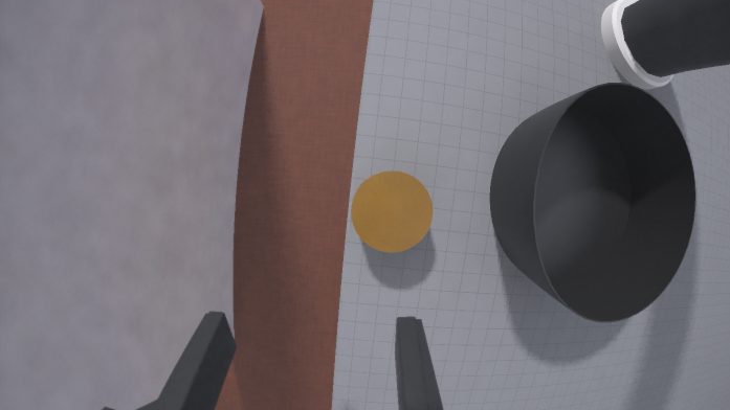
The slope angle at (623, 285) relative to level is 87°.
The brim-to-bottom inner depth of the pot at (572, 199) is 7.2 cm.
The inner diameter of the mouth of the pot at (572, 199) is 15.0 cm.
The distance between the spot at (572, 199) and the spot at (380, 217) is 15.9 cm.
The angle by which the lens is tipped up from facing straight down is 5°.
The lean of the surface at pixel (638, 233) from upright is 4°.
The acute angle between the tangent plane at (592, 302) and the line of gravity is 3°.
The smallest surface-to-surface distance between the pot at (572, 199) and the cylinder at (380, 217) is 4.8 cm.
